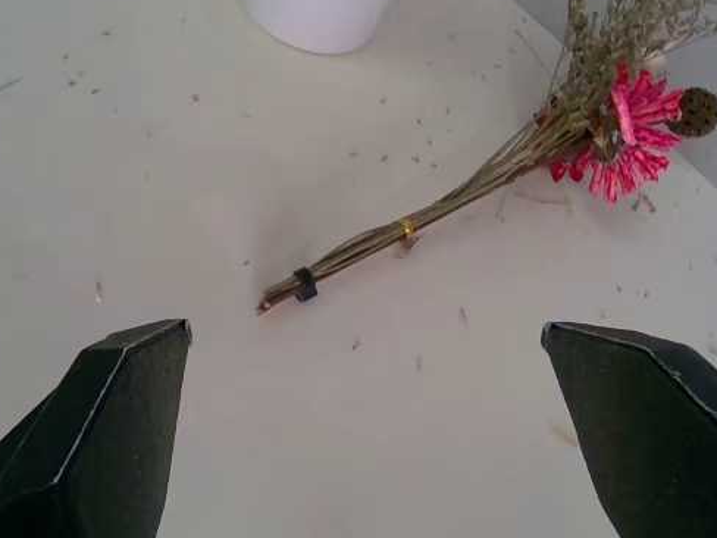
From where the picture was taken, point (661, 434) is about 2.9 inches away.
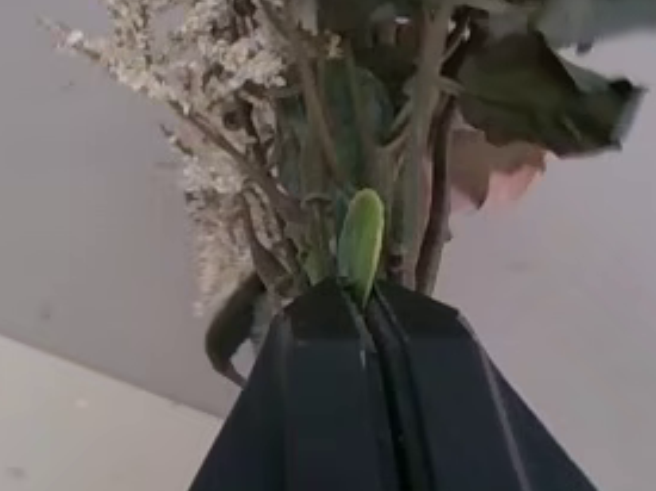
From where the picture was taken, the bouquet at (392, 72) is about 4.6 inches away.
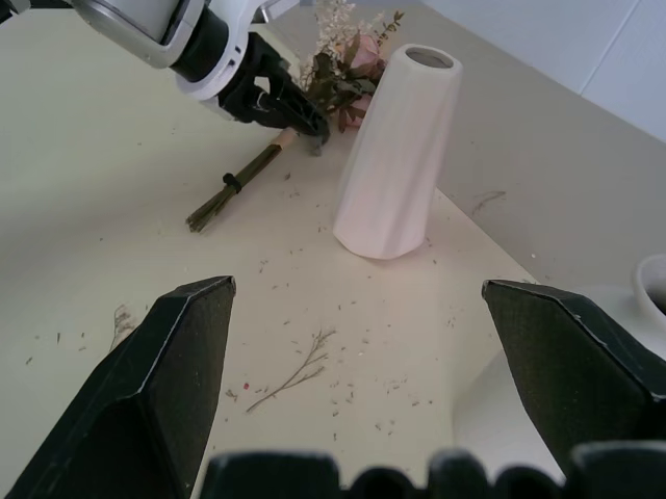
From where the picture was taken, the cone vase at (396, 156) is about 10.0 inches away.
